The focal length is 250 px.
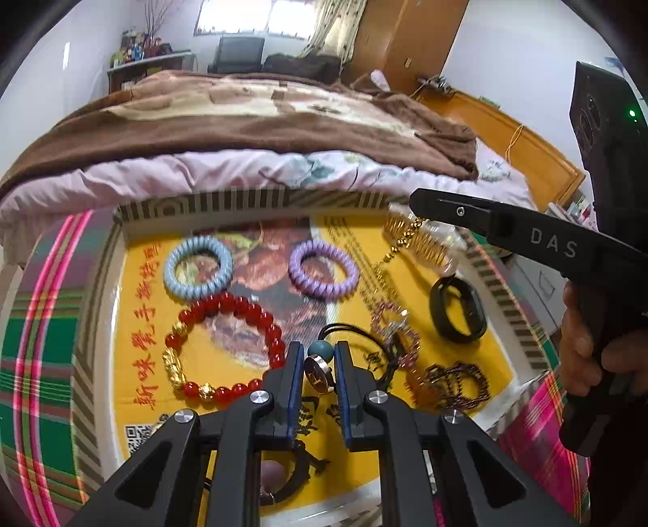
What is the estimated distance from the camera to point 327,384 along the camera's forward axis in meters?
0.114

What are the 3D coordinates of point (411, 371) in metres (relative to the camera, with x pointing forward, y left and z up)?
(0.151, -0.060, -0.058)

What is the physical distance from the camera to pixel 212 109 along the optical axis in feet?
1.773

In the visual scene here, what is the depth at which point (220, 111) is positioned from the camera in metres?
0.536

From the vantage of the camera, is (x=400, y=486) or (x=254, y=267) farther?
(x=254, y=267)

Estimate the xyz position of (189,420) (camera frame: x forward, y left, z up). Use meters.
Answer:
(0.063, 0.042, -0.044)

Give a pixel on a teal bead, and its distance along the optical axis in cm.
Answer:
(317, 350), 12.2 cm

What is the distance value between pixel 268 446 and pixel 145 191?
429 millimetres

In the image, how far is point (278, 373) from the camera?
96 mm

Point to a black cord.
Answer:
[357, 330]

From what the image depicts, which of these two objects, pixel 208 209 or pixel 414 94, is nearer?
pixel 208 209

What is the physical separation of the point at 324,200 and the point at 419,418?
196mm

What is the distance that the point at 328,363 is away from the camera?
12.3 centimetres

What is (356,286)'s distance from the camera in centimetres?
18.9

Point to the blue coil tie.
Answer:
(199, 267)

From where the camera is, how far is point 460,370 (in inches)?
6.28

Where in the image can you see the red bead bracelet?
(227, 348)

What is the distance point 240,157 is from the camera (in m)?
0.382

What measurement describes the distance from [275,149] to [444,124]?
112.1cm

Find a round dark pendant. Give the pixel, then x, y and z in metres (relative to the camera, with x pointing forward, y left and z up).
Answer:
(320, 375), at (0.116, 0.000, -0.044)

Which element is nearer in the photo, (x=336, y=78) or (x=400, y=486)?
(x=400, y=486)

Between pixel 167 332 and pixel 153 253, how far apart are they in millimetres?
73
